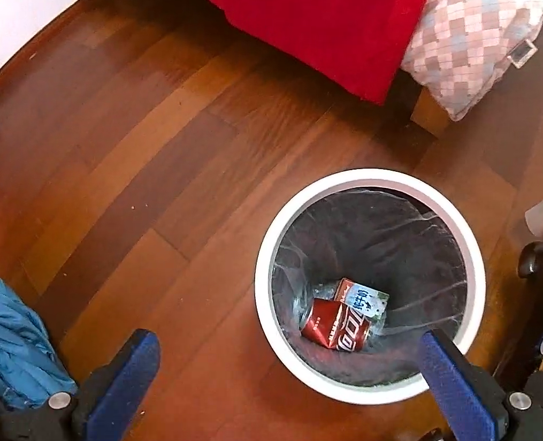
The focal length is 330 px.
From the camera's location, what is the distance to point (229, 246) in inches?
24.62

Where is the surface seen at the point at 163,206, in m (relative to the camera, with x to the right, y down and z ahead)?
(-0.228, -0.031, 0.667)

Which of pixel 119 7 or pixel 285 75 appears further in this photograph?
pixel 119 7

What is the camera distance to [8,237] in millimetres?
671

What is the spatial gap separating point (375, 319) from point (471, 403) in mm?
482

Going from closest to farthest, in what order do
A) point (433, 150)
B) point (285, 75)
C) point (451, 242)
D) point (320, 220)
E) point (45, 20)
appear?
point (451, 242) < point (320, 220) < point (433, 150) < point (285, 75) < point (45, 20)

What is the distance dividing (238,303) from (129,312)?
0.22 m

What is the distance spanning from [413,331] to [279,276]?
0.21 metres

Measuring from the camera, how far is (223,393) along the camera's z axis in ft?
1.72

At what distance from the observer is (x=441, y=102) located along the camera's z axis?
0.51 metres

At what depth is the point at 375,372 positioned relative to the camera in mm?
344

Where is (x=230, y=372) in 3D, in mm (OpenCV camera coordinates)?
(-75, 269, 537)

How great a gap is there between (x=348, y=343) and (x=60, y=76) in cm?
117.6

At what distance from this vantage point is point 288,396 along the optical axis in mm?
515

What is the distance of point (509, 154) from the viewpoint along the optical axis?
2.193ft

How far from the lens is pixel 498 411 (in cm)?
5.7

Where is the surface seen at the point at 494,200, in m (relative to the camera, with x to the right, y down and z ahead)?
(0.506, -0.051, 0.624)

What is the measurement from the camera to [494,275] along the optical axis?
56.3cm

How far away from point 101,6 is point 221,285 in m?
1.31

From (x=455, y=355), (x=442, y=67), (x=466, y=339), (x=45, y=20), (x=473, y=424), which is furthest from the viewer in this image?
(x=45, y=20)

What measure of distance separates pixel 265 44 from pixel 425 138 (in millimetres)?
509

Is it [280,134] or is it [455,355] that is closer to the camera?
[455,355]

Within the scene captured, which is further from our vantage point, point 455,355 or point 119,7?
point 119,7
